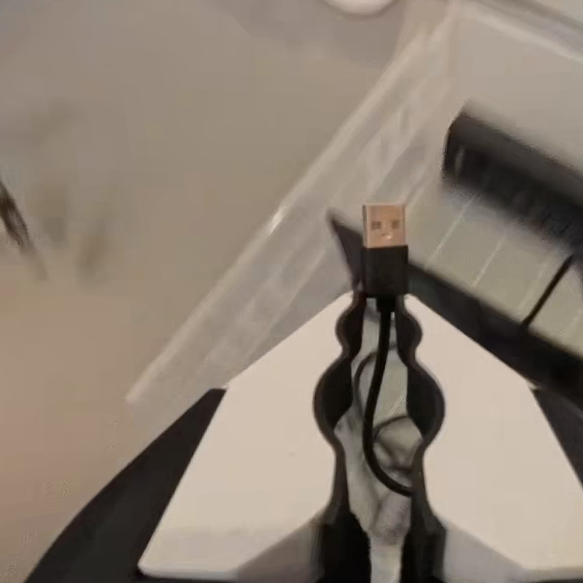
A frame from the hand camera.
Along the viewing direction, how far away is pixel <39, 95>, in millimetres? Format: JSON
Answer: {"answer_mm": 451}
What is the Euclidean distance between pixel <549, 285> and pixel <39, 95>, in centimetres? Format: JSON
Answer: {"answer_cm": 42.3}
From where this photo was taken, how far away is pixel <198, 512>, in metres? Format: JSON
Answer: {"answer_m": 0.072}
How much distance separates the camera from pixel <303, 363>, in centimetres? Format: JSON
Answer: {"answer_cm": 10.2}
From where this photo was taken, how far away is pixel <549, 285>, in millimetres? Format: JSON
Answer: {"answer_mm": 294}
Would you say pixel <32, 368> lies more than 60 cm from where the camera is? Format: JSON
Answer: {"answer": false}
